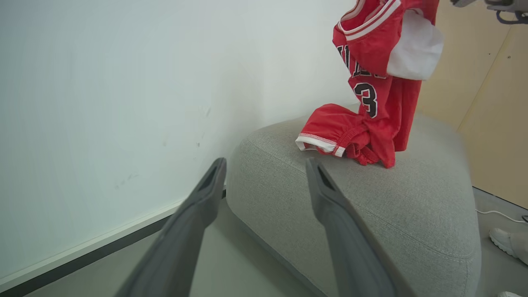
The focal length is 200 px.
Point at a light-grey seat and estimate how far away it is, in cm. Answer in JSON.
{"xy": [411, 198], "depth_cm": 35.8}
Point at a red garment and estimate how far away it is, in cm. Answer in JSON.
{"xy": [369, 132], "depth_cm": 41.9}
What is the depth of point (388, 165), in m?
0.412
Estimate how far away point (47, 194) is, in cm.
35.3
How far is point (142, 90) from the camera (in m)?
0.407
